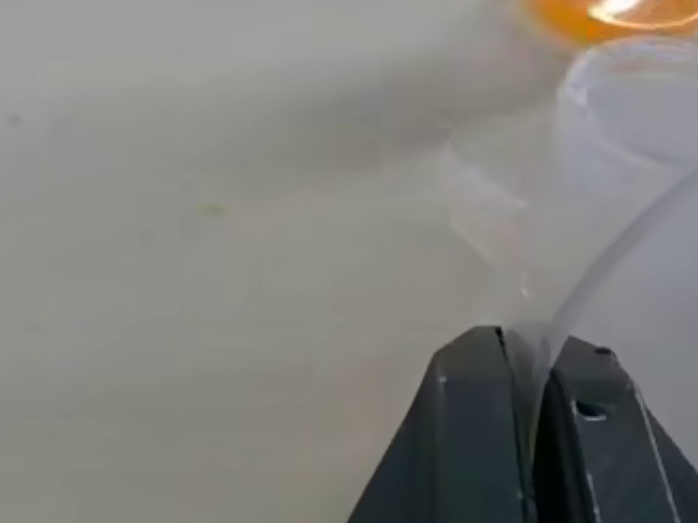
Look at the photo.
Prompt: Give the depth of point (600, 487) relative to the camera. [cm]
Response: Around 6.4 cm.

Prompt: Give the depth of point (611, 368) relative to the camera. [cm]
Response: Around 7.9 cm.

Prompt: Give the depth of point (575, 415) relative to the camera. [cm]
Response: Around 7.2 cm.

Prompt: Give the depth of point (459, 410) relative to the camera. [cm]
Response: Around 7.3 cm.

